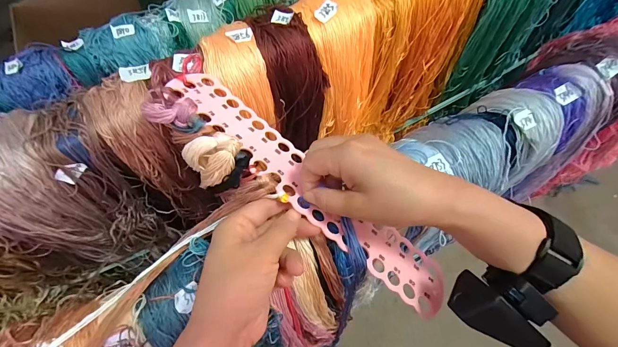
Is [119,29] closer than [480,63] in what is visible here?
Yes

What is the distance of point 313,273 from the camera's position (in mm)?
270

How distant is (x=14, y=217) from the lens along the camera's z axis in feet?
0.893

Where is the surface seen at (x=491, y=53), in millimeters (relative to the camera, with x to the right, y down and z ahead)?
(277, -182, 473)

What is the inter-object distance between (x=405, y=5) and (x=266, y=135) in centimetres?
21.0

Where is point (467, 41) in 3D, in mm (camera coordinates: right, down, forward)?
(221, -184, 432)

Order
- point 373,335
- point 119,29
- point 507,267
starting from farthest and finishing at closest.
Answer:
point 373,335 > point 119,29 > point 507,267

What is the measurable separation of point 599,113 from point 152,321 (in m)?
0.501

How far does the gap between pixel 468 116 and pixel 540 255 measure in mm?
173

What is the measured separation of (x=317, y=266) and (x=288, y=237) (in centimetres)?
5.6

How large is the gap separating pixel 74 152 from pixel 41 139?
0.085ft

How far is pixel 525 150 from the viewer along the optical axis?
1.080 feet

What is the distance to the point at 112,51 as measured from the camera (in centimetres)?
41.3

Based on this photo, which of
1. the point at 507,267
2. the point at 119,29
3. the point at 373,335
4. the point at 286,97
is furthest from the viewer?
the point at 373,335

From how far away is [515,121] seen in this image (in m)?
0.318

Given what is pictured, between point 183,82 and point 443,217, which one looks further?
point 183,82

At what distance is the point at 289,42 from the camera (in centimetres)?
30.4

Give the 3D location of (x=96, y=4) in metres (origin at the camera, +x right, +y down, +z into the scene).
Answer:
(-0.796, -0.633, 1.165)

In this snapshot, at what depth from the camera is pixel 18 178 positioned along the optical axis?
26.0cm

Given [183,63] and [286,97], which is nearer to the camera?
[183,63]

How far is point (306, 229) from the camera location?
252 millimetres

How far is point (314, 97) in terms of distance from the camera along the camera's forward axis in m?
0.351

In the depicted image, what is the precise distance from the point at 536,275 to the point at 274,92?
0.273 metres
